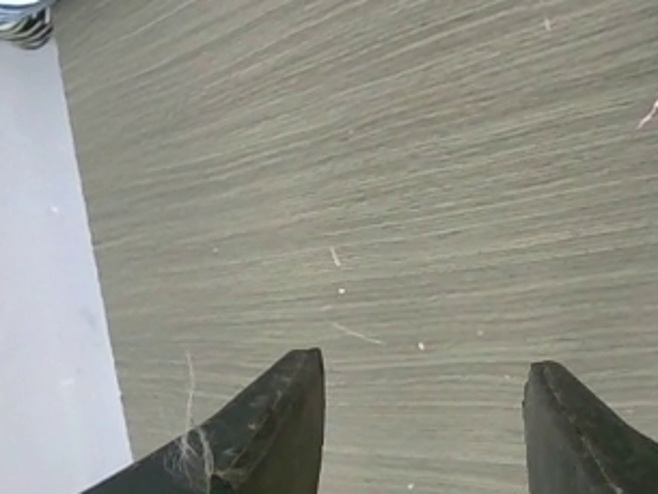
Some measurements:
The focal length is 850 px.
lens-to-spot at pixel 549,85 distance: 32.4 cm
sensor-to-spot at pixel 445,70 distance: 36.1 cm
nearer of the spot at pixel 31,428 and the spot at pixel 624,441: the spot at pixel 624,441
